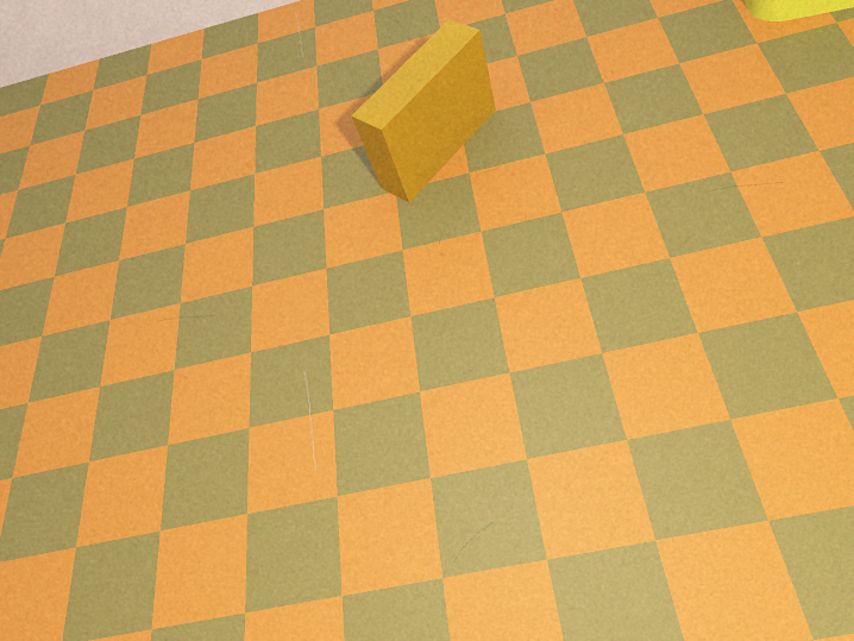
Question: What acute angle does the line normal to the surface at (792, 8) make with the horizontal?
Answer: 0°.

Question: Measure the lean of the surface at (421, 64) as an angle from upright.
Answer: 90°.

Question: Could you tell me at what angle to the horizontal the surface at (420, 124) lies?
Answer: 90°.

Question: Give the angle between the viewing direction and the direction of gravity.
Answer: 34°.

